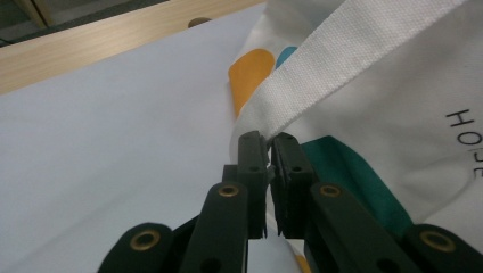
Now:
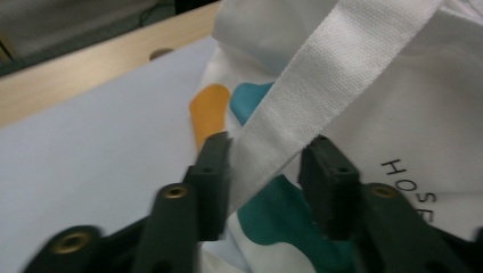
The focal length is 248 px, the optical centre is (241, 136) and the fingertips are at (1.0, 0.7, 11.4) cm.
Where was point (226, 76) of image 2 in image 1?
[270, 41]
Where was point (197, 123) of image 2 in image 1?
[237, 87]
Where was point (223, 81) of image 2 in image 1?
[267, 46]
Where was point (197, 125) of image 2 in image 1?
[237, 89]
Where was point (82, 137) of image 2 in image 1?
[123, 94]
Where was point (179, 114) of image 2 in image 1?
[218, 79]
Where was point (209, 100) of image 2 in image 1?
[250, 65]
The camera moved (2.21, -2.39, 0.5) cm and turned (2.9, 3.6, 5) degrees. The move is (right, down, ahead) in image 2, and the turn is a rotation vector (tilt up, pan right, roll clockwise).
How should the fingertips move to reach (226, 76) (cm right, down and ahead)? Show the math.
Match in image 1: (270, 41)
Lens distortion: small
With the camera's turn undone = (270, 41) rotated by (-2.9, -3.6, -5) degrees = (246, 54)
Disparity in y = 54 - 76 = -22 px
Pixels from centre = 54 - 136 = -82 px
Depth = (focal length * move down - pixels from centre * move ahead) / disparity = (248 * (-2.39) - (-82) * 0.5) / (-22) = (-592.72 - (-41)) / (-22) = -551.72 / (-22) = 25.1 cm
Right of the camera = (x - centre x) * depth / focal length = (226 - 241) * 25.1 / 248 = -1.5 cm
Down from the camera = (y - centre y) * depth / focal length = (76 - 136) * 25.1 / 248 = -6.1 cm
From the fingertips = (right, down, depth) - fingertips = (-1.5, -6.1, 25.1) - (1.0, 0.7, 11.4) = (-2.5, -6.8, 13.7) cm
Is that point where the fingertips would close? no
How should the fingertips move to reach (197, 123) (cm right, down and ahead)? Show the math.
Match in image 1: (237, 87)
Lens distortion: small
With the camera's turn undone = (237, 87) rotated by (-2.9, -3.6, -5) degrees = (218, 101)
Disparity in y = 101 - 123 = -22 px
Pixels from centre = 101 - 136 = -35 px
Depth = (focal length * move down - pixels from centre * move ahead) / disparity = (248 * (-2.39) - (-35) * 0.5) / (-22) = (-592.72 - (-17.5)) / (-22) = -575.22 / (-22) = 26.1 cm
Right of the camera = (x - centre x) * depth / focal length = (197 - 241) * 26.1 / 248 = -4.6 cm
Down from the camera = (y - centre y) * depth / focal length = (123 - 136) * 26.1 / 248 = -1.4 cm
From the fingertips = (right, down, depth) - fingertips = (-4.6, -1.4, 26.1) - (1.0, 0.7, 11.4) = (-5.6, -2.1, 14.7) cm
Is that point where the fingertips would close? no
